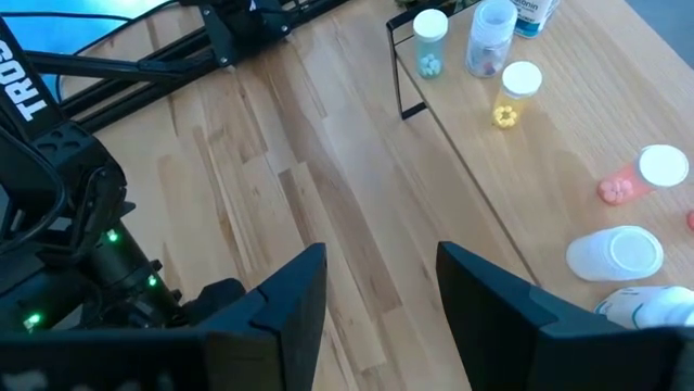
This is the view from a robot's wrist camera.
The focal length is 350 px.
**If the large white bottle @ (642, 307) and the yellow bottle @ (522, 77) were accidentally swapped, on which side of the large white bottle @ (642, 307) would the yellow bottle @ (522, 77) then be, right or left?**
right

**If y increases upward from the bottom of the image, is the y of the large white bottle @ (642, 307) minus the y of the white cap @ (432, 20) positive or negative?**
negative

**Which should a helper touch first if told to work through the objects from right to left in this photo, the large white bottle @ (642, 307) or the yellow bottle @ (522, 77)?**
the large white bottle

